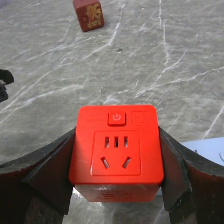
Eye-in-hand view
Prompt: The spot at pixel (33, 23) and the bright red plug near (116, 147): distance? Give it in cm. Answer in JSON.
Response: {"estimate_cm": 42.8}

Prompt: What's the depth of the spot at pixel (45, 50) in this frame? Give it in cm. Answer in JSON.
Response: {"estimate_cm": 36.0}

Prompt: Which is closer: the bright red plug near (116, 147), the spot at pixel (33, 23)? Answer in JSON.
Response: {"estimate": "bright red plug near (116, 147)"}

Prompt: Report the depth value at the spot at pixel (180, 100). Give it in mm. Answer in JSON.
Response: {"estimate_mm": 239}

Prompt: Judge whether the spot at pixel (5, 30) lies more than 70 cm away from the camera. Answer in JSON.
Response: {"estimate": false}

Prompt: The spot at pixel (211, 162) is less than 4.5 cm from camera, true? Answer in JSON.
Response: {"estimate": false}

